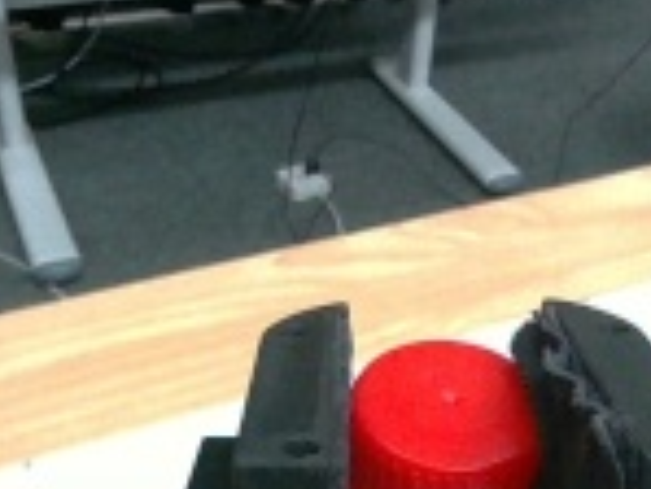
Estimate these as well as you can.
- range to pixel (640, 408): 3.1 inches.
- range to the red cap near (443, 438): 3.5 inches.
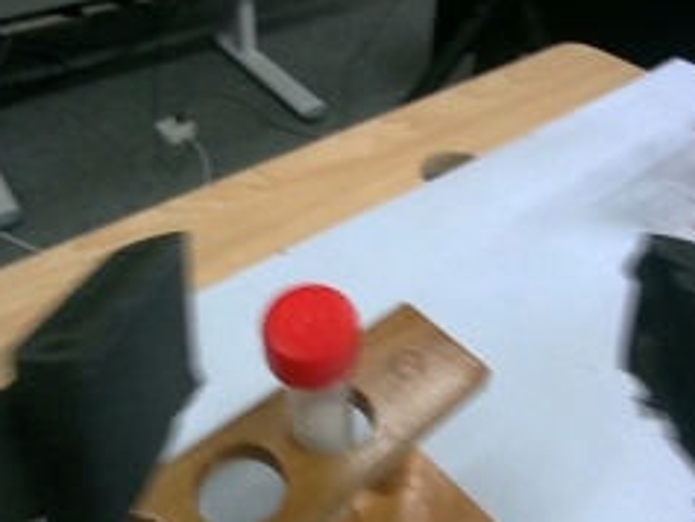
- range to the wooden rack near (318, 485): 6.2 inches.
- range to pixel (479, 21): 56.4 inches.
